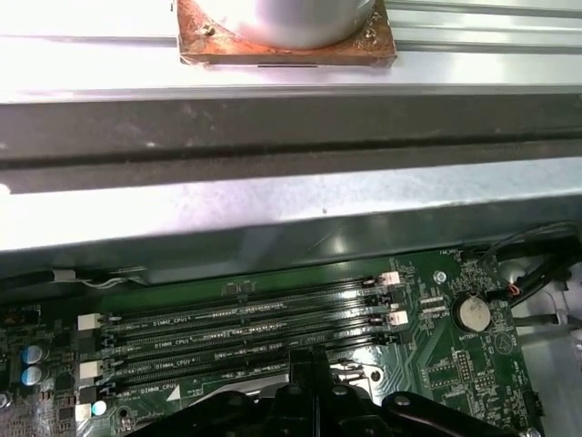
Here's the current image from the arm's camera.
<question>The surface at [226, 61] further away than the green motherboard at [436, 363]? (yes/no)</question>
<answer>yes</answer>
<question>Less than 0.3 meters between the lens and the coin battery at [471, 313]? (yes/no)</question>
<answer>yes</answer>
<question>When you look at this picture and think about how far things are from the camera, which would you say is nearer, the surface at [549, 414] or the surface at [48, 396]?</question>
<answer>the surface at [48, 396]</answer>
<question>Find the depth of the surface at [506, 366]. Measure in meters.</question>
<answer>0.210 meters</answer>
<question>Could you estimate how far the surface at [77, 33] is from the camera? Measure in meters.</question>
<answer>0.227 meters</answer>
